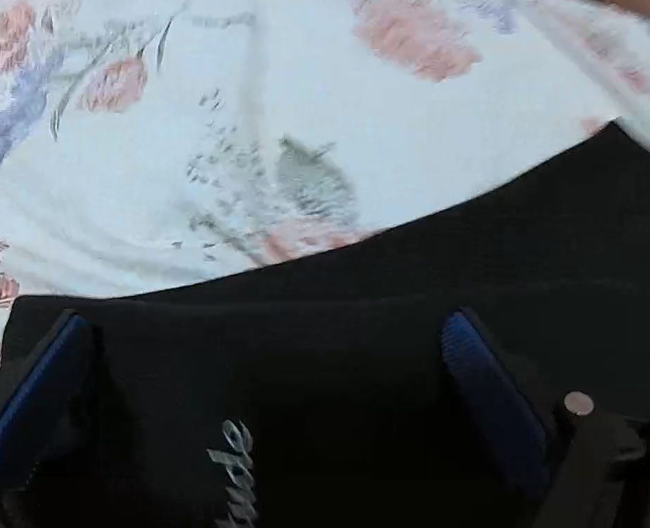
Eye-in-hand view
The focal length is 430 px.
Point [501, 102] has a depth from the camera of 9.3 in.
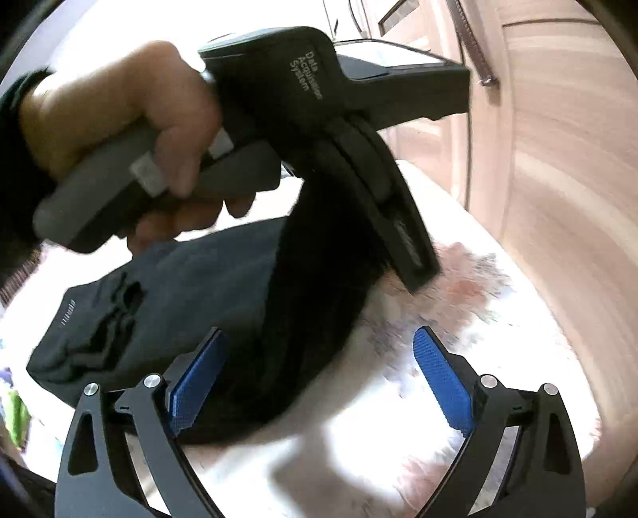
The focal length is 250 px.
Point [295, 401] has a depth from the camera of 6.0 in.
